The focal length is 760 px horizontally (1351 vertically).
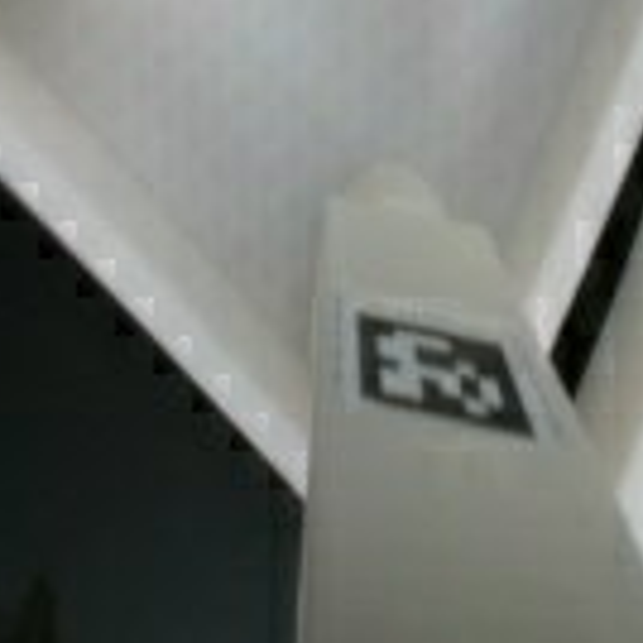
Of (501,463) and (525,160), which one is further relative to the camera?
(525,160)

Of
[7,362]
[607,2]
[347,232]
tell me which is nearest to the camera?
[347,232]

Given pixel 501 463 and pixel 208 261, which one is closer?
pixel 501 463

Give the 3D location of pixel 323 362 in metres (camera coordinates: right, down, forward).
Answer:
(0.000, 0.003, 0.098)

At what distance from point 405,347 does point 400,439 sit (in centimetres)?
1.9

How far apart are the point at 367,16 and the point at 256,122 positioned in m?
0.029

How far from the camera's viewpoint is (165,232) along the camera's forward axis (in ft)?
0.562

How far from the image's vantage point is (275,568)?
192mm

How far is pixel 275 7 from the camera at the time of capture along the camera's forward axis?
16.9cm

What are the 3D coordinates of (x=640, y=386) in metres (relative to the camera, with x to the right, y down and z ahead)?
(0.065, 0.007, 0.157)

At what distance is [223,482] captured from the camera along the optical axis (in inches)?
7.43

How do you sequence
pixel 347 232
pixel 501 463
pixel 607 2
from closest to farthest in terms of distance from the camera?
pixel 501 463 → pixel 347 232 → pixel 607 2

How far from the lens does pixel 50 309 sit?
0.183 metres

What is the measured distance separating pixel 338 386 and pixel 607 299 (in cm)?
10.6

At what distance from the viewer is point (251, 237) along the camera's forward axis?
177mm

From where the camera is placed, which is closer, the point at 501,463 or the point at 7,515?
the point at 501,463

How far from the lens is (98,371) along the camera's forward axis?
185mm

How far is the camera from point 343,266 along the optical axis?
12.5 centimetres

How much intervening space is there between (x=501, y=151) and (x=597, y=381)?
0.037 m

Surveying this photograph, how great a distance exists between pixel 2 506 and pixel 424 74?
0.120 m

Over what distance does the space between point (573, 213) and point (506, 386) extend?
52mm

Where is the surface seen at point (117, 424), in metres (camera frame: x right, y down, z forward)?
(-0.050, 0.014, 0.187)

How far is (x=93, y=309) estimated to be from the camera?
18.3cm
